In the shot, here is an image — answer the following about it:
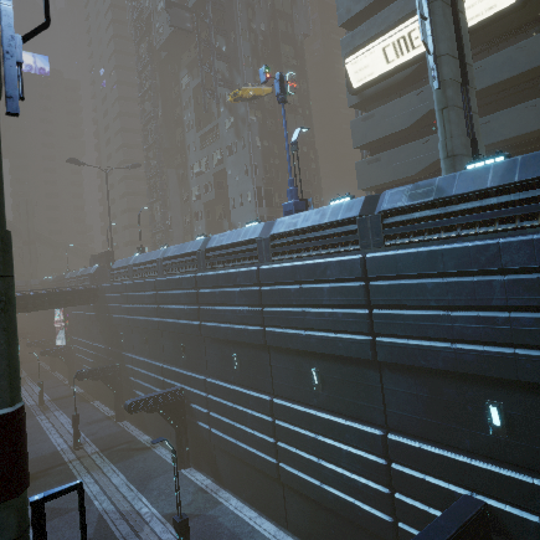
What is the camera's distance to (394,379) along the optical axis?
1362 centimetres

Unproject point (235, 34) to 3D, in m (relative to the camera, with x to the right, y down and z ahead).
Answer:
(-3.85, -25.78, 41.60)

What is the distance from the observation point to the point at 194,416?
24.5 m

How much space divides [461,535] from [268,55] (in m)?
48.4

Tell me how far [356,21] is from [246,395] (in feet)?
85.7

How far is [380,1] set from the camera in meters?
25.8

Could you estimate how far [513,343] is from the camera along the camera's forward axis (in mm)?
10559

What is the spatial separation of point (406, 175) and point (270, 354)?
14.5 metres

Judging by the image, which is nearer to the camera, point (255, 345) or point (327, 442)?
point (327, 442)

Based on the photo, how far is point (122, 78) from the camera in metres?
70.7

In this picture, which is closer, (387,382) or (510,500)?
(510,500)

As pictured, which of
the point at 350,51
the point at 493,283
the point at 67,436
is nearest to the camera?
the point at 493,283

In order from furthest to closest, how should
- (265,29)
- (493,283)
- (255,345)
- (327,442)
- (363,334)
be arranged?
(265,29) → (255,345) → (327,442) → (363,334) → (493,283)

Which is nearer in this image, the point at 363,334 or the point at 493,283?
the point at 493,283

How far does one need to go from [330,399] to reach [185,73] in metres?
48.4

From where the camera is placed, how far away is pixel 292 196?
18373mm

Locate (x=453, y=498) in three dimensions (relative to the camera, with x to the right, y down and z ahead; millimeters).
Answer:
(5245, 6529, 12213)

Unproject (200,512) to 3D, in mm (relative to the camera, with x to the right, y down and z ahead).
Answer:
(-3568, 12101, 20626)

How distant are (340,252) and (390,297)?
3.56 meters

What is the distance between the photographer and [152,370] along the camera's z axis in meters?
29.2

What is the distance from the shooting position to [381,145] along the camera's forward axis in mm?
27722

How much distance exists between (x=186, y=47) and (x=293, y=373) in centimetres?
4812

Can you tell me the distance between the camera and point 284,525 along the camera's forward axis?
61.7ft
